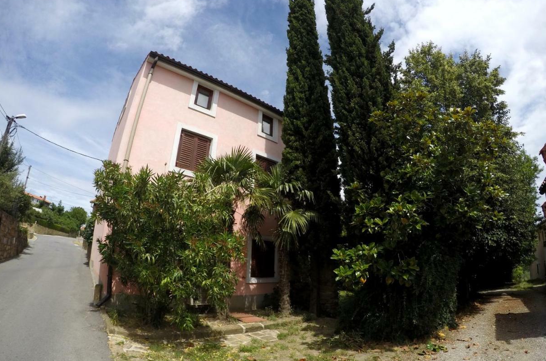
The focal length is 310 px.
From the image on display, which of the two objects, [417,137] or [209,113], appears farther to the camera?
[209,113]

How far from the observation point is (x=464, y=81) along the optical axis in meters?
15.3

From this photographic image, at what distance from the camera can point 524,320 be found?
26.4ft

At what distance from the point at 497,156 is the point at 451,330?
6267 mm

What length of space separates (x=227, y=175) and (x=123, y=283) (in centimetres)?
389

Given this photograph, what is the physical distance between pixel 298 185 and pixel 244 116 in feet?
15.4

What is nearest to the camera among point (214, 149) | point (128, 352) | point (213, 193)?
point (128, 352)

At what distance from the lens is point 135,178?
731cm

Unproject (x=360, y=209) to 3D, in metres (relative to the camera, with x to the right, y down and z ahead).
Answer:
(2.08, 0.69, 7.38)

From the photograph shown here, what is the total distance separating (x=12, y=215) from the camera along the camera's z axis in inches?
714

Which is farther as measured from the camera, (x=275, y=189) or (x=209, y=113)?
(x=209, y=113)

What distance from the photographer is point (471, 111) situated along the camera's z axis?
7017 millimetres

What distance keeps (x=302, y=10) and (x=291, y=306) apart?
37.7 ft

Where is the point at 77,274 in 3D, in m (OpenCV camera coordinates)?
(-8.51, 4.09, 13.52)

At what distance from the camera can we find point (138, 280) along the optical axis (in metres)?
6.96

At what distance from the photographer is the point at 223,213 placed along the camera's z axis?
753cm

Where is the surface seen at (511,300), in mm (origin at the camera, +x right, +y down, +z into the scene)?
(9062, 4580, 11796)

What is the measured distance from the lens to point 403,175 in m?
7.39

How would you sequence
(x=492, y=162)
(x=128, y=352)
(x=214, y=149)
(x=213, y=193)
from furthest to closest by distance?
(x=214, y=149)
(x=492, y=162)
(x=213, y=193)
(x=128, y=352)

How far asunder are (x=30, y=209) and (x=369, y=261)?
77.1 feet

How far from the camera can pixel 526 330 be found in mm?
7099

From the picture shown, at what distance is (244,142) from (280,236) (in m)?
4.70

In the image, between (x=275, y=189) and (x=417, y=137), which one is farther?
(x=275, y=189)
